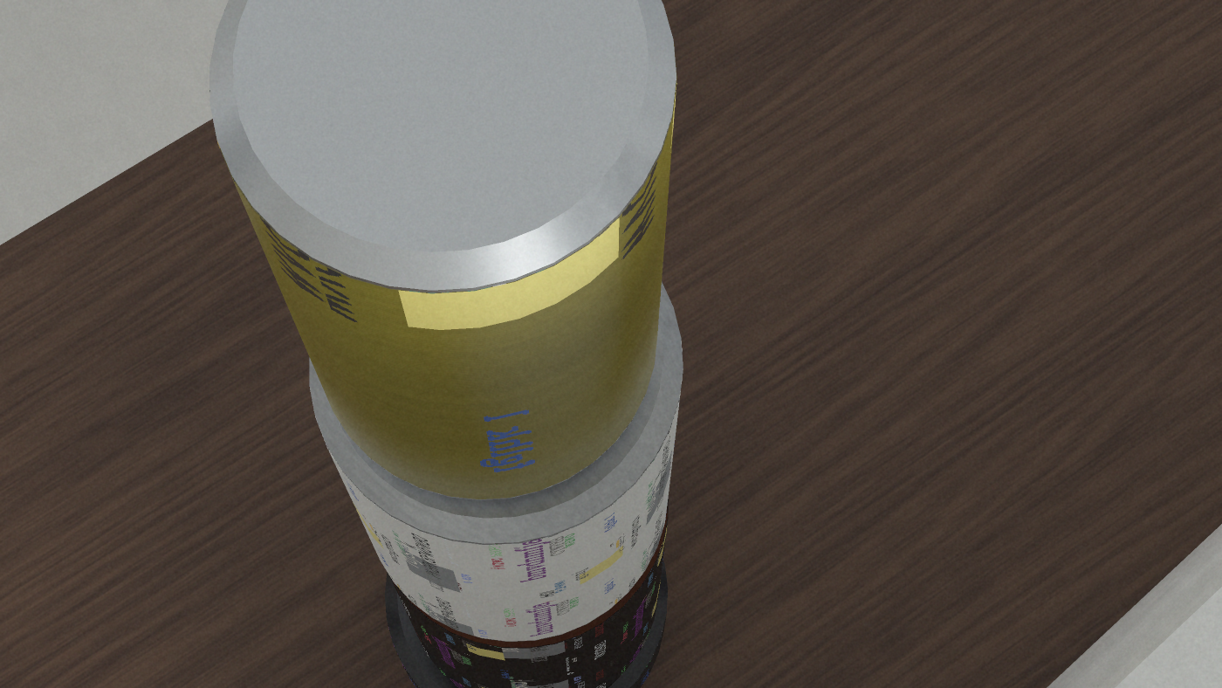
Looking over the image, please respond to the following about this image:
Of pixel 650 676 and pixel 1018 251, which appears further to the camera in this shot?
pixel 1018 251

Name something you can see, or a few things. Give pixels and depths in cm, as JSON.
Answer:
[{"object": "can", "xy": [460, 218], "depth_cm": 27.5}]

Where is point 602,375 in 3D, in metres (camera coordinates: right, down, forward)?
(-0.001, 0.005, 0.341)

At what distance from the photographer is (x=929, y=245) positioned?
680 millimetres

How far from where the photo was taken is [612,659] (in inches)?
21.87

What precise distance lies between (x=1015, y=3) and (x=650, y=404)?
36.6 centimetres

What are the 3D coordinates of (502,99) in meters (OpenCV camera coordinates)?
(-0.015, -0.034, 0.281)

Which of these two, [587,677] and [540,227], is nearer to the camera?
[540,227]

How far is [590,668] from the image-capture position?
1.792ft

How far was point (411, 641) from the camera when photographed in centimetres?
60.1

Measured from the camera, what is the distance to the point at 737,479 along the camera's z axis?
653 millimetres

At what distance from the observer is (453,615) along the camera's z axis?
18.45 inches

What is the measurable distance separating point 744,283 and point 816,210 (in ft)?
0.118

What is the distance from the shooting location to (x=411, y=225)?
0.275 metres

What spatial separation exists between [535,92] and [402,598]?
25.5cm

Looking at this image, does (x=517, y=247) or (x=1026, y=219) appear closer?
(x=517, y=247)

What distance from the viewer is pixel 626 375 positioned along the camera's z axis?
356 mm

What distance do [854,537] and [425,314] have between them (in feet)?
1.253
